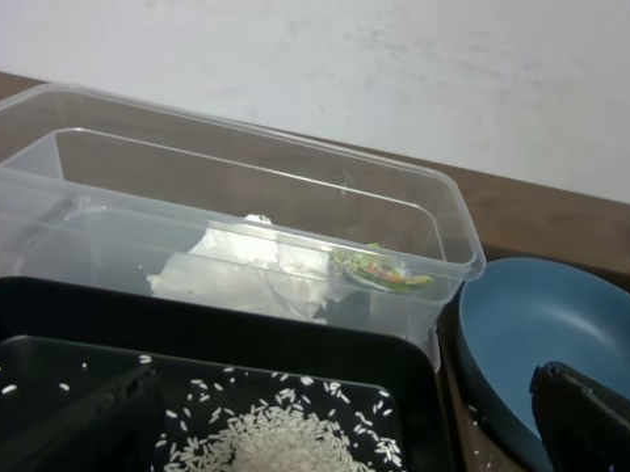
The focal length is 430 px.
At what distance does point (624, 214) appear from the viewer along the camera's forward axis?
60.4 cm

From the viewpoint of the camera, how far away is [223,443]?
0.235m

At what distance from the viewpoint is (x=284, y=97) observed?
573 mm

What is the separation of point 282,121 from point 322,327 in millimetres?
395

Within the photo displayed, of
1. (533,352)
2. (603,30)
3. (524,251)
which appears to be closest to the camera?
(533,352)

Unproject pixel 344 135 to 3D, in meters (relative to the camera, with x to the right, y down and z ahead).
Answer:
(0.042, -0.141, 0.598)

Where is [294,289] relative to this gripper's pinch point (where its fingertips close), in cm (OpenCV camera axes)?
(-1.8, -0.2, 16.3)

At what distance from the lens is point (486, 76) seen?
54.5cm

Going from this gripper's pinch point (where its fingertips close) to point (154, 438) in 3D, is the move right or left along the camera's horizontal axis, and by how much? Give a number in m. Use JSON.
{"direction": "left", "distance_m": 0.042}

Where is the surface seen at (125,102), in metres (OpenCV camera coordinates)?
(-0.143, -0.101, 0.333)

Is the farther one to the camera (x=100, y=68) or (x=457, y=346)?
(x=100, y=68)

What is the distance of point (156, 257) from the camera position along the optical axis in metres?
0.254

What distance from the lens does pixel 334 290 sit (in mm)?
254

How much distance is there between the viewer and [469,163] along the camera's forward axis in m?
0.614

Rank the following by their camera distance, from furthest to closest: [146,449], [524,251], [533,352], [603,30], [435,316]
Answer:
[603,30]
[524,251]
[533,352]
[435,316]
[146,449]

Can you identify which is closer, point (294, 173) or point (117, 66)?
point (294, 173)

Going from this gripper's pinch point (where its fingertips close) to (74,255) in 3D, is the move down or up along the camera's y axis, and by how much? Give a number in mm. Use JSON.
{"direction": "up", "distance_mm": 23}

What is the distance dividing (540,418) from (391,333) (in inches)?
7.45

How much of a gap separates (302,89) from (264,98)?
0.053 metres

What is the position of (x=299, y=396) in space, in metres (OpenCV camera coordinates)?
(-0.009, 0.100, 0.267)

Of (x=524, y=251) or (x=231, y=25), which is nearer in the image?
(x=524, y=251)

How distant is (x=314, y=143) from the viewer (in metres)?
0.334

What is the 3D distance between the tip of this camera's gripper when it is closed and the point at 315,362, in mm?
186

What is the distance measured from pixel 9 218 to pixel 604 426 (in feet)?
0.935

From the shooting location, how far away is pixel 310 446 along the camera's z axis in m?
0.241

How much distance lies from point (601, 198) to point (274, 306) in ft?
2.007

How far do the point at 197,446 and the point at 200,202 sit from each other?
206 millimetres
